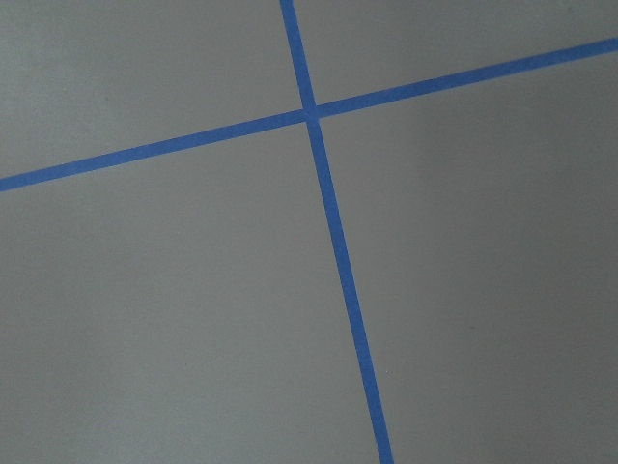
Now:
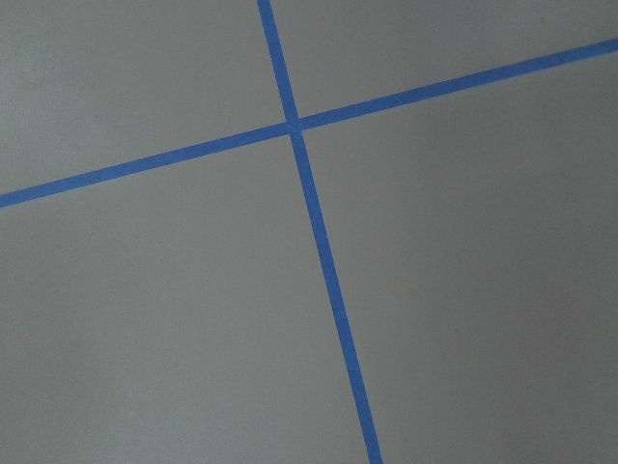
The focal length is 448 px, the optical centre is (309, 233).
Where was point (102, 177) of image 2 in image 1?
[112, 161]
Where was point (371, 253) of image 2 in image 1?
[387, 247]
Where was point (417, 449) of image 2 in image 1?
[429, 448]
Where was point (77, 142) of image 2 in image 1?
[87, 125]
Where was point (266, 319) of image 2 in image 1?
[278, 311]
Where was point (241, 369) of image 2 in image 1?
[251, 362]
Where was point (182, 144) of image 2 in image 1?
[195, 129]
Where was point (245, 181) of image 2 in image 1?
[259, 169]
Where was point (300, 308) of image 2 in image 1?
[313, 301]
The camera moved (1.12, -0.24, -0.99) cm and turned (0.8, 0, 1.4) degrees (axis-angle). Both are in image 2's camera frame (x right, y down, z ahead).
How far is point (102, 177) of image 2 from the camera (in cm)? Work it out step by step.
Match in image 1: (112, 161)
Lens distortion: small
With the camera's turn undone = (112, 161) rotated by (-0.8, 0, -1.4) degrees = (111, 172)
Disparity in x = 111 − 102 = 9 px, too small to triangulate
Depth ≈ 35.8 cm
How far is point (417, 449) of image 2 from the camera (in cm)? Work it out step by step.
Match in image 1: (429, 448)
Lens distortion: small
With the camera's turn undone = (429, 448) rotated by (-0.8, 0, -1.4) degrees = (435, 453)
Disparity in x = 435 − 417 = 18 px
Pixels from centre = 435 − 309 = 126 px
Depth = (focal length × move right − pixels from centre × move ahead) ÷ disparity = (448 × 1.12 − 126 × (-0.99)) ÷ 18 = (501.76 − (-124.74)) ÷ 18 = 626.5 ÷ 18 = 34.8 cm
